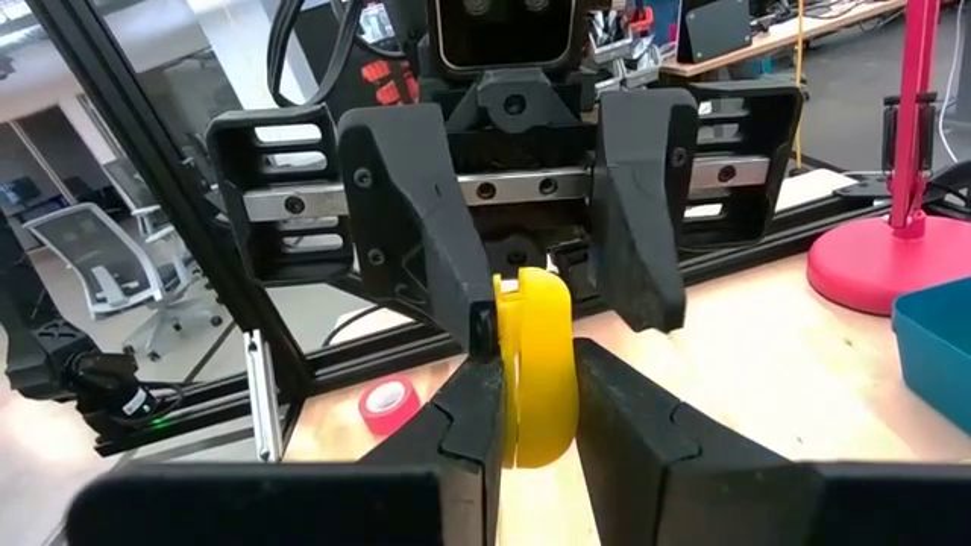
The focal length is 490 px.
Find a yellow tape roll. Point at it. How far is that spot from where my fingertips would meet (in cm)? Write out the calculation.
Where the fingertips would meet: at (534, 359), depth: about 10.9 cm
Yellow tape roll: at (531, 342), depth: about 8.9 cm
Ahead = object depth - fingertip depth = 8.9 - 10.9 = -2.0 cm
Right of the fingertips: about -0.2 cm
Down from the fingertips: about -0.7 cm
Straight-line distance = sqrt(ahead^2 + right^2 + down^2) = sqrt((-2.0)^2 + (-0.2)^2 + (-0.7)^2) = 2.1 cm
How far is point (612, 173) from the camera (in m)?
0.127
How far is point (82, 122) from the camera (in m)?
4.016
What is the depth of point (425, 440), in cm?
6.2
